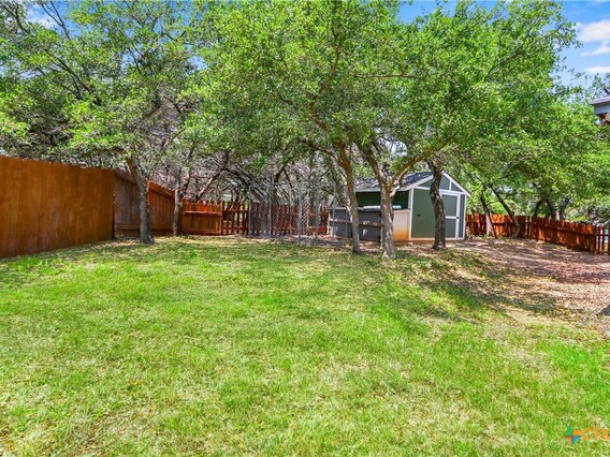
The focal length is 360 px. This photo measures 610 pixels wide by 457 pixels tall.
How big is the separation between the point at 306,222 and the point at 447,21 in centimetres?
905

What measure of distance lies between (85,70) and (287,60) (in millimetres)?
5052

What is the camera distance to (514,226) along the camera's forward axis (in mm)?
18155

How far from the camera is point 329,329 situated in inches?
141

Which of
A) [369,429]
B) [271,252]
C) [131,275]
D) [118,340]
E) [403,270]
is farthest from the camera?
[271,252]

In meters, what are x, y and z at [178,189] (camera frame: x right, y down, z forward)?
(-4.22, -1.31, 12.28)

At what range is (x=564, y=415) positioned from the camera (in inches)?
90.1

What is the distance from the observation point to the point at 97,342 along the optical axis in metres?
3.02

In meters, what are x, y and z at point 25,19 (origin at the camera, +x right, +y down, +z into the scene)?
(-6.23, -4.66, 8.22)

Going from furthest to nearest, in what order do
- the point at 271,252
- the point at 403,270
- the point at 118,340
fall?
the point at 271,252 > the point at 403,270 > the point at 118,340

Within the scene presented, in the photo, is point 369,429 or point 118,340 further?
point 118,340

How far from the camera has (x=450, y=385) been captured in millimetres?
2596

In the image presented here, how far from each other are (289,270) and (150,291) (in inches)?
99.9

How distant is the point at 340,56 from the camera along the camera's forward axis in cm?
631

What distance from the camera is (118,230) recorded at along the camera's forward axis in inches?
386

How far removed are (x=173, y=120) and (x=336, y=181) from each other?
5.35 metres

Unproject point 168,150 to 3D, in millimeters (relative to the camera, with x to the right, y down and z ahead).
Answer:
(-3528, -2007, 9453)

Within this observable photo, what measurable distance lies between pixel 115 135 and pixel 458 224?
43.0ft

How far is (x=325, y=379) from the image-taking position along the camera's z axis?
260 cm

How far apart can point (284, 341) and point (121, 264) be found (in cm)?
420

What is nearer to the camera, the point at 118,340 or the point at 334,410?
the point at 334,410

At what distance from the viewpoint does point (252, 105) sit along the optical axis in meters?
7.76

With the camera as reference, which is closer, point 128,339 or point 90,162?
point 128,339
